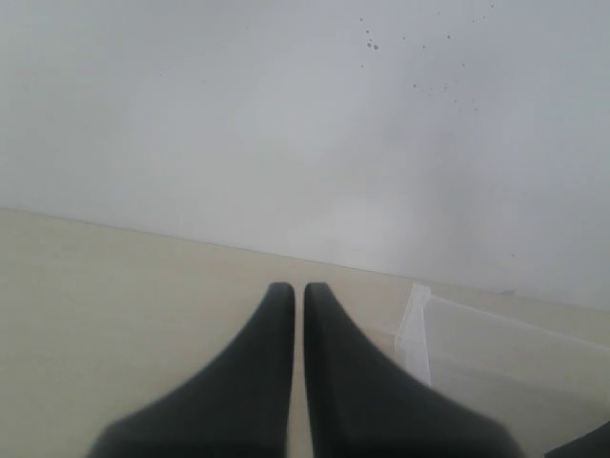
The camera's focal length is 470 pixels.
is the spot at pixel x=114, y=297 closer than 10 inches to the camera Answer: No.
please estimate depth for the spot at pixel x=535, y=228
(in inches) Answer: 25.4 inches.
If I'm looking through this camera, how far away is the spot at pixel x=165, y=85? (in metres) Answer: 0.598 metres.
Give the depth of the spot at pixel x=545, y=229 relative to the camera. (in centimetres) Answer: 64.4 centimetres.
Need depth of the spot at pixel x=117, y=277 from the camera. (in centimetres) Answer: 57.8 centimetres.
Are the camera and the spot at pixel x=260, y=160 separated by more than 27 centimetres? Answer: Yes.
